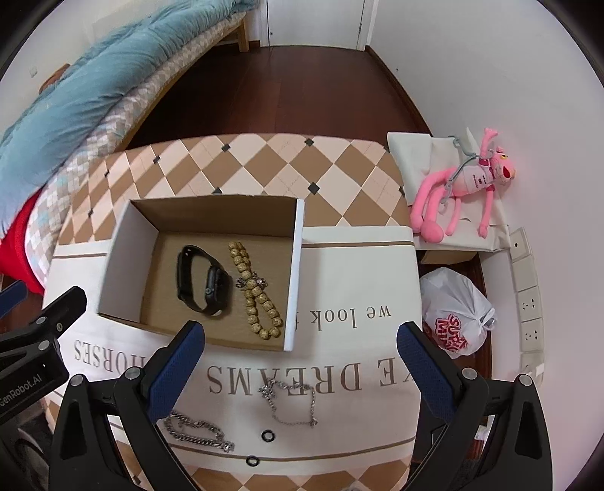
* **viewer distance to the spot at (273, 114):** 0.988 metres
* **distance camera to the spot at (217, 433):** 0.172 metres
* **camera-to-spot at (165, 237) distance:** 0.245 metres
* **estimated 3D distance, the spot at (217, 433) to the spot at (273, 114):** 1.199 metres
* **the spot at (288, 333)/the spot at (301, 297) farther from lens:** The spot at (301, 297)
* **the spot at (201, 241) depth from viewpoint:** 0.244 metres
